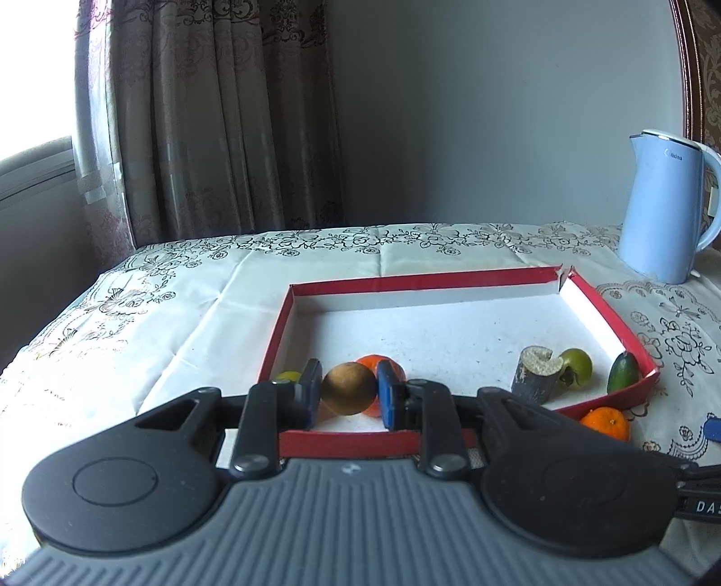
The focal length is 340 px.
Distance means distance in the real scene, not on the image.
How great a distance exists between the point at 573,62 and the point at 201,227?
1168mm

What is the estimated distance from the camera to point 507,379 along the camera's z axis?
24.7 cm

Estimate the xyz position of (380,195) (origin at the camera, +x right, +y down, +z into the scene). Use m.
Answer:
(0.108, -0.335, 1.224)

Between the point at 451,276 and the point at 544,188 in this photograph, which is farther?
the point at 544,188

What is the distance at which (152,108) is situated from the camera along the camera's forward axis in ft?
1.839

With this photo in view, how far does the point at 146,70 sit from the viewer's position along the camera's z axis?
507 mm

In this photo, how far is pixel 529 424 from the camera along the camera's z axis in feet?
0.244

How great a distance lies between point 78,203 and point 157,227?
23.6cm

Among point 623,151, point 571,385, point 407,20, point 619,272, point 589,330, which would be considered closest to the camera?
point 571,385

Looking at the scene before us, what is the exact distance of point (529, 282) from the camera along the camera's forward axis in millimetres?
343

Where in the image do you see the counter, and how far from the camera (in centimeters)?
(181, 324), 34.9 centimeters

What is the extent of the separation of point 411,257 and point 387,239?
0.265 feet

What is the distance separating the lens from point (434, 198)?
112.3 cm

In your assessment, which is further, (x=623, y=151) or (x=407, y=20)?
(x=407, y=20)

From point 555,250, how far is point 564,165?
593mm

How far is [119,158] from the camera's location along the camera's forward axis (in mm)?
528

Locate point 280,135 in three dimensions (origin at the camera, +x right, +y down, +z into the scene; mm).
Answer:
(-240, -504, 1038)

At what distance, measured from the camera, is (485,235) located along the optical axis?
53.4cm
